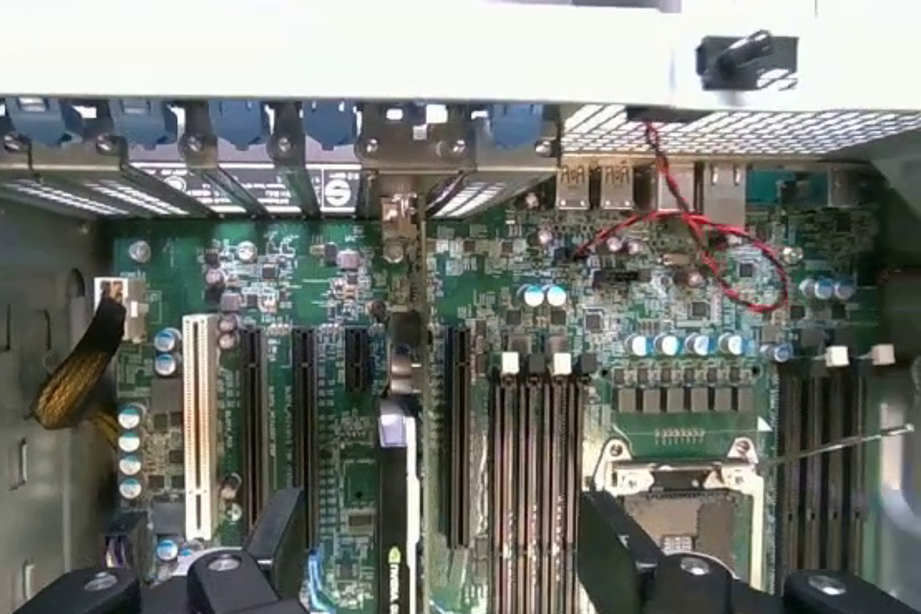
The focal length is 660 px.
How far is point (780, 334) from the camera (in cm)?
27.6
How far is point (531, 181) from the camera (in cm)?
17.1
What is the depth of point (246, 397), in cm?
25.8
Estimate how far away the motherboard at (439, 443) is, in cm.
27.3
